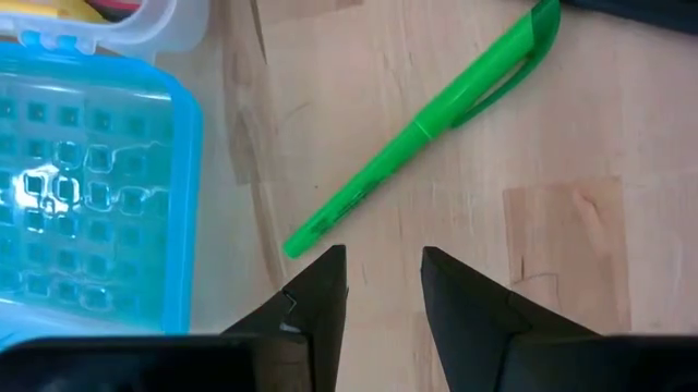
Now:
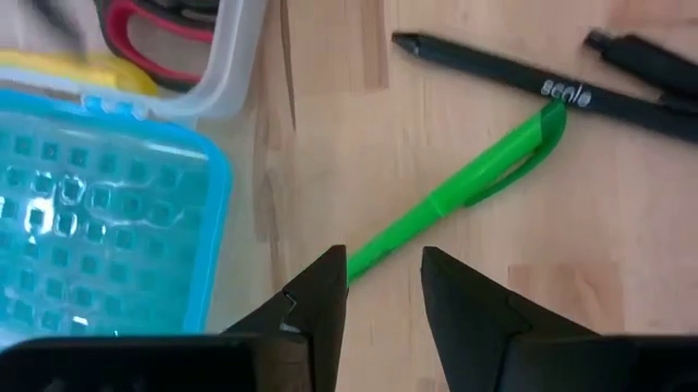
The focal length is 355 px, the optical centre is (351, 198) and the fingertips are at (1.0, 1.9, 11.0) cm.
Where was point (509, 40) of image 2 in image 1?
out of view
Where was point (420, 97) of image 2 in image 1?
[398, 10]
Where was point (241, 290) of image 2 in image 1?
[226, 235]
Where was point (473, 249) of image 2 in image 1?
[464, 175]
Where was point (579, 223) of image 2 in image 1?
[577, 136]
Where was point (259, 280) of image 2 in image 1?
[243, 224]
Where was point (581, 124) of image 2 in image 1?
[576, 24]
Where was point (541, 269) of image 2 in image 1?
[537, 191]
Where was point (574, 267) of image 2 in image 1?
[572, 185]
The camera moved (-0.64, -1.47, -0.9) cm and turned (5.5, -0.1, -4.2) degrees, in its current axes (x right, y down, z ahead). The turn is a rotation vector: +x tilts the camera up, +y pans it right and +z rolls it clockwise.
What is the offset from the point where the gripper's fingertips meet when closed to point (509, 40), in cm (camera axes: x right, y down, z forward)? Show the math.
Same point in image 1: out of view, so can't triangulate
Depth by eye ~ 14.9 cm
Right of the camera = (x - centre x) * depth / focal length = (509 - 351) * 14.9 / 355 = 6.6 cm
Down from the camera = (y - centre y) * depth / focal length = (40 - 198) * 14.9 / 355 = -6.6 cm
From the fingertips = (right, down, depth) - fingertips = (6.6, -6.6, 14.9) - (1.0, 1.9, 11.0) = (5.6, -8.5, 3.9) cm
Is that point where the fingertips would close? no
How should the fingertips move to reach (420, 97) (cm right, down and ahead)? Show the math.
Same point in image 1: (398, 10)
Lens distortion: small
Without the rotation = (398, 10) rotated by (-5.5, 0.1, 4.2) degrees = (408, 55)
Shift in y = 55 - 97 = -42 px
Pixels from centre = 55 - 198 = -143 px
Depth = (focal length * move down - pixels from centre * move ahead) / shift = (355 * (-1.47) - (-143) * (-0.9)) / (-42) = (-521.85 - 128.7) / (-42) = -650.55 / (-42) = 15.5 cm
Right of the camera = (x - centre x) * depth / focal length = (420 - 351) * 15.5 / 355 = 3.0 cm
Down from the camera = (y - centre y) * depth / focal length = (97 - 198) * 15.5 / 355 = -4.4 cm
From the fingertips = (right, down, depth) - fingertips = (3.0, -4.4, 15.5) - (1.0, 1.9, 11.0) = (2.0, -6.3, 4.5) cm
Is that point where the fingertips would close? no
